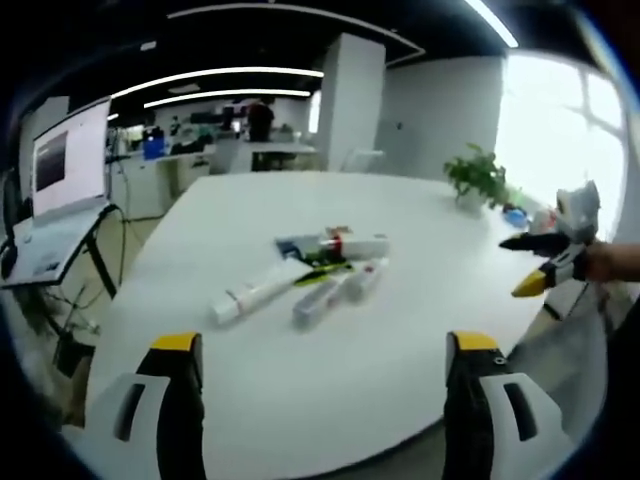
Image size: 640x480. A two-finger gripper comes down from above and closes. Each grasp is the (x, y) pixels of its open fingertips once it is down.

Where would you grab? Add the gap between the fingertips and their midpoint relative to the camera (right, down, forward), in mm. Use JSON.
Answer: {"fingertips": [[250, 275], [282, 302]], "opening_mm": 85, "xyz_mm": [-97, 80, 328]}

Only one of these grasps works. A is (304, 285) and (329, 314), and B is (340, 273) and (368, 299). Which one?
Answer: B

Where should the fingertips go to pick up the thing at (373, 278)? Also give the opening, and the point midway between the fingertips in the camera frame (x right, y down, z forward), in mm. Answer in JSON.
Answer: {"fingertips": [[317, 282], [342, 311]], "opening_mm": 72, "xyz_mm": [6, 90, 328]}

